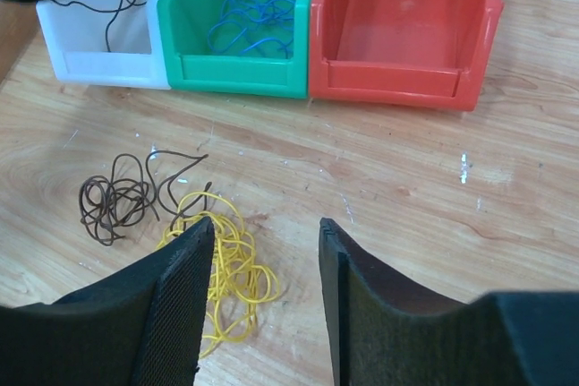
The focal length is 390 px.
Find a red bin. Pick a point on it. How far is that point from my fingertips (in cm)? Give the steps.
Where the fingertips would meet: pixel (267, 228), depth ≈ 14.9 cm
Red bin: pixel (395, 77), depth ≈ 27.3 cm
Forward = object depth − fingertip depth = 27.3 − 14.9 = 12.4 cm
Right of the fingertips ≈ 8.6 cm
Down from the fingertips ≈ -9.1 cm
Total distance = √(forward² + right² + down²) = √(12.4² + 8.6² + (-9.1)²) = 17.6 cm
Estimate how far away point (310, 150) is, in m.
0.310
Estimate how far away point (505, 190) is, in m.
0.267
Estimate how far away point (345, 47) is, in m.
0.341
